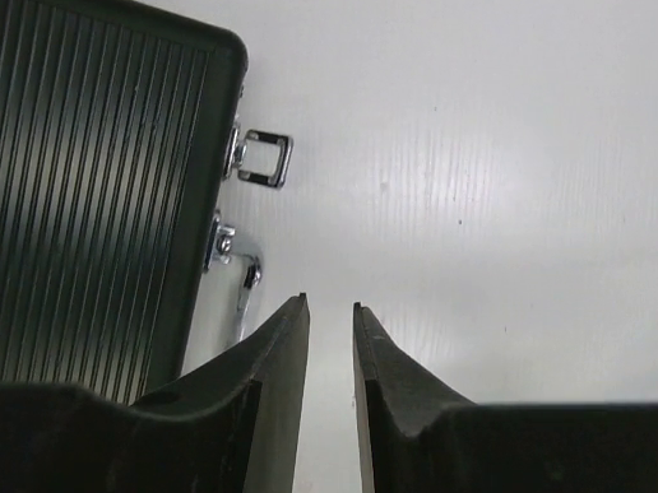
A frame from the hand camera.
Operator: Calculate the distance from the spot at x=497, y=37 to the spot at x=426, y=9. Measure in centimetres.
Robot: 5.2 centimetres
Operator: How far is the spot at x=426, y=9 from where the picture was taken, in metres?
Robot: 0.301 metres
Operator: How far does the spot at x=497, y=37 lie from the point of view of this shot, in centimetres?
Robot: 31.6 centimetres
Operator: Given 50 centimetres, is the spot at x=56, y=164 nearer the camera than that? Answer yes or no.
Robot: yes
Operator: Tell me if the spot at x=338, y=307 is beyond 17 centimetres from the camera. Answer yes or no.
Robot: yes
